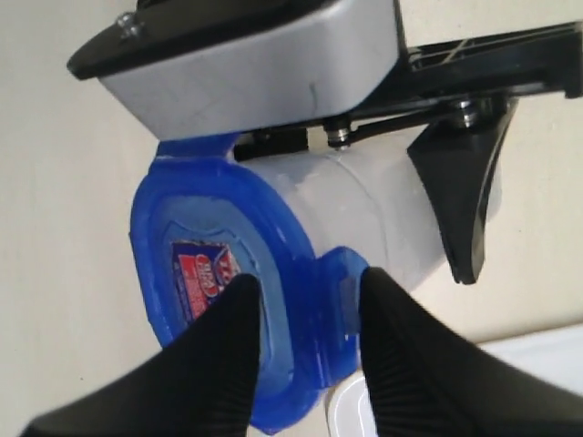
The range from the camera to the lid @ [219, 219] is 12.2 cm.
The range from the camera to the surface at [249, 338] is 9.6 cm.
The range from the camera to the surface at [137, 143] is 26.6 cm.
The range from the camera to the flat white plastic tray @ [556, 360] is 28.5 cm.
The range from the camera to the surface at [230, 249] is 12.3 cm.
